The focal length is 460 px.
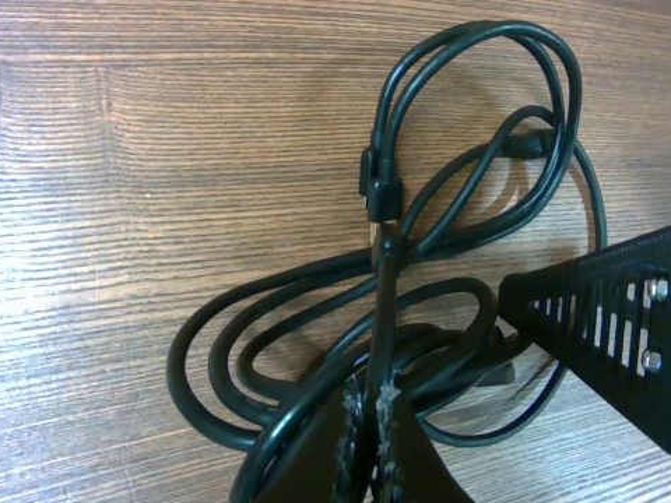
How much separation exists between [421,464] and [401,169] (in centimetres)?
17.2

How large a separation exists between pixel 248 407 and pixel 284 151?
0.361 feet

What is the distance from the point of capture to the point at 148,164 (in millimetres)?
188

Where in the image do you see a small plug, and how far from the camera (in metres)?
[375,176], 0.201 metres

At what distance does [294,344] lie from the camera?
0.657ft

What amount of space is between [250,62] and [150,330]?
12.1cm

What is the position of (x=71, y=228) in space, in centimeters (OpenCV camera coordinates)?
(-9.9, -0.9, 18.0)

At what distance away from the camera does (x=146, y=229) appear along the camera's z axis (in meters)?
0.187

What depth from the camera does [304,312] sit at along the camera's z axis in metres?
0.197

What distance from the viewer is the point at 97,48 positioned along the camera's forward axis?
0.607 ft

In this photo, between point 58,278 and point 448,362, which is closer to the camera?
point 448,362

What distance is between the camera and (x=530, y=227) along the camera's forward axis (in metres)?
0.238

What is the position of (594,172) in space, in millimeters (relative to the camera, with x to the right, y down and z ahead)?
(147, -45, 245)

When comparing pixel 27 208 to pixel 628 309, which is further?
pixel 27 208

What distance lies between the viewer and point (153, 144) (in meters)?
0.189

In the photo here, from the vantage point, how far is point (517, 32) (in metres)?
0.206

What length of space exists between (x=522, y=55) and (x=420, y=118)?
0.076m

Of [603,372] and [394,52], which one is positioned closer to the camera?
[603,372]
